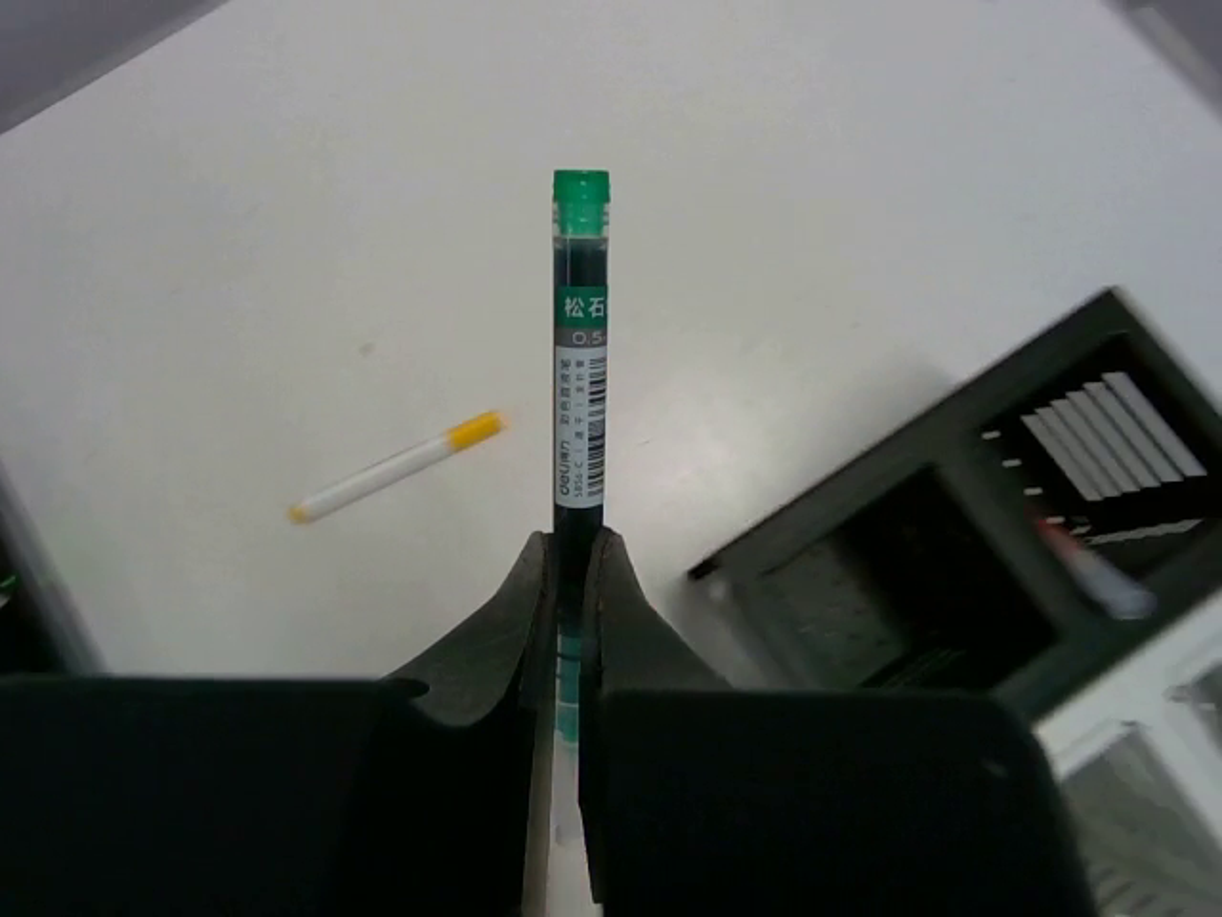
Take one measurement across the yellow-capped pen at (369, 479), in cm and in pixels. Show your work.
Real size ≈ 12.6 cm
Opposite edges: (291, 517), (500, 418)
Apparent size = √((500 - 291)² + (517 - 418)²) = 231 px
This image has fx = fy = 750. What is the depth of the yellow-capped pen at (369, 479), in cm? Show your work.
Distance = focal length · real size / apparent size = 750 · 12.6 / 231 = 40.9 cm
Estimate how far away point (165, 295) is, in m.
0.435
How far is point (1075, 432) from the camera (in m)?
0.318
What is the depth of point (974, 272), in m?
0.428
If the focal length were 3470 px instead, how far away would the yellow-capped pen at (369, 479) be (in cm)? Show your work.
Distance = focal length · real size / apparent size = 3470 · 12.6 / 231 = 189.3 cm
